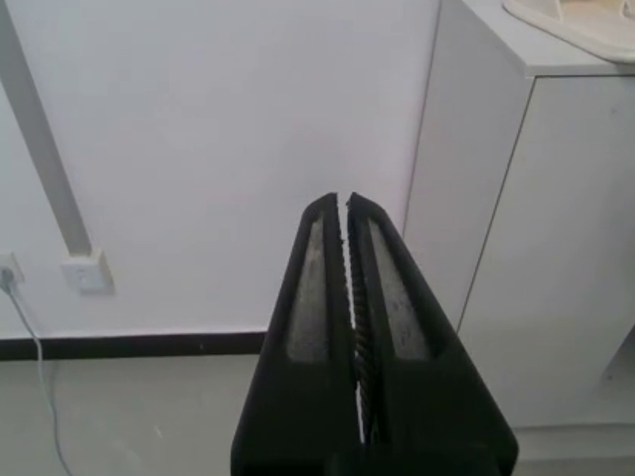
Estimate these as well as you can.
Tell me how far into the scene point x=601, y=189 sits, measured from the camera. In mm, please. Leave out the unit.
448
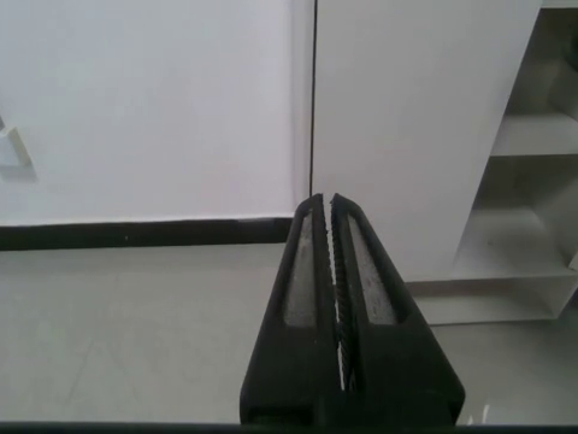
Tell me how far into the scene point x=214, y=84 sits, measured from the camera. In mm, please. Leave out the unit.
604
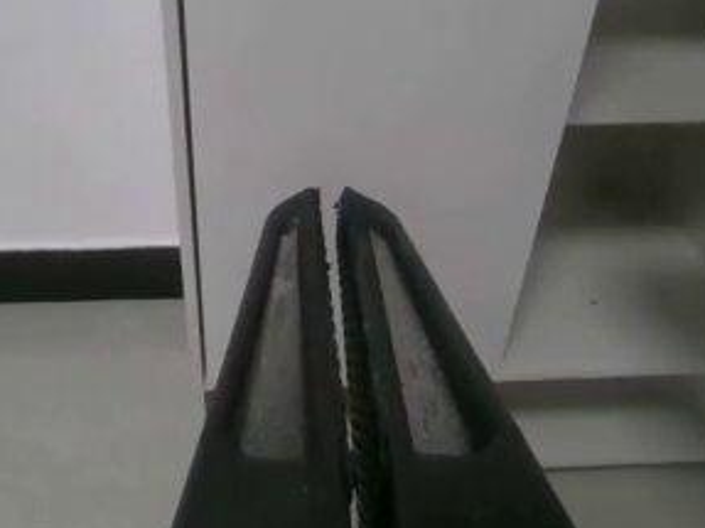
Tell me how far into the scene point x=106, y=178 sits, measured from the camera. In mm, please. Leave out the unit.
668
